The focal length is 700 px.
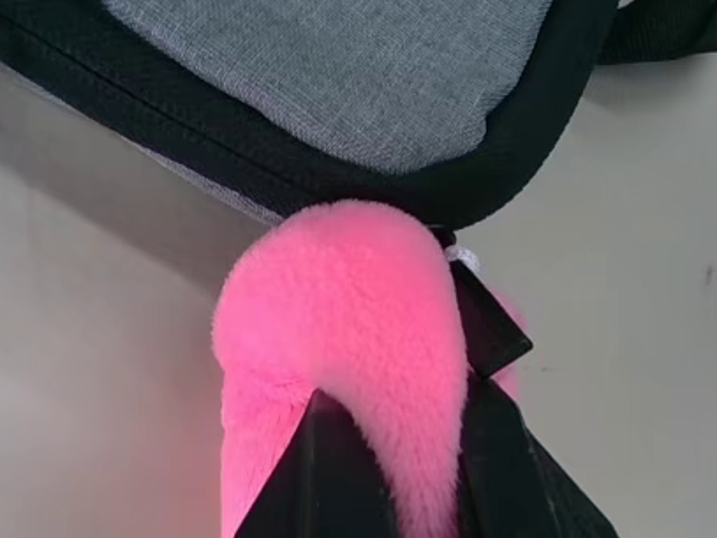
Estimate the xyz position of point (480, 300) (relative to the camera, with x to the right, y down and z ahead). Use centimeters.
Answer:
(1.8, 0.5, 10.2)

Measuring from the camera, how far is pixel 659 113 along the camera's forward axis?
19.7cm

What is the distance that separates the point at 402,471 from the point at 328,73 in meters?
0.07

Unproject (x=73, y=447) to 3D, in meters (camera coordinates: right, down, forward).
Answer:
(-0.052, 0.032, 0.123)

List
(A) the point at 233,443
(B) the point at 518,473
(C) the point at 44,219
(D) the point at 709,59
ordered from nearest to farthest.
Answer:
(B) the point at 518,473
(A) the point at 233,443
(C) the point at 44,219
(D) the point at 709,59

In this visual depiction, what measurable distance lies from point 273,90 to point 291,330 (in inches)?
1.64

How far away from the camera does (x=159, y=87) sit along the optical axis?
4.13 inches

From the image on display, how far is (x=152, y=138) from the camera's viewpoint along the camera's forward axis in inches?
4.38

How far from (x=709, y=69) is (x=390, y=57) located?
5.38 inches

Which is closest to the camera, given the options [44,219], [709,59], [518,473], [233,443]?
[518,473]

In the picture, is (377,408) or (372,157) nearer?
(377,408)

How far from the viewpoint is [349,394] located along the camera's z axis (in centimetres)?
7.4

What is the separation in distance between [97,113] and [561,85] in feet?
0.26

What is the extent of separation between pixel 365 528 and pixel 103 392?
0.08 metres

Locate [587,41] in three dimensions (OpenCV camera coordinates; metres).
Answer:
(0.042, -0.042, 0.132)

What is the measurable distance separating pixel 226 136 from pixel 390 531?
0.07 meters

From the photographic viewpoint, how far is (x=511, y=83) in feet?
0.40

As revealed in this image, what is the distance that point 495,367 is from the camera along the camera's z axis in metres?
0.10

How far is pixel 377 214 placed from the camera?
91mm

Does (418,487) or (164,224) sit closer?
(418,487)

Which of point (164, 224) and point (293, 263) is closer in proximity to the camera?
point (293, 263)

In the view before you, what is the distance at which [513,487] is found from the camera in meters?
0.06

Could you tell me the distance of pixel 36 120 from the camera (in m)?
0.14
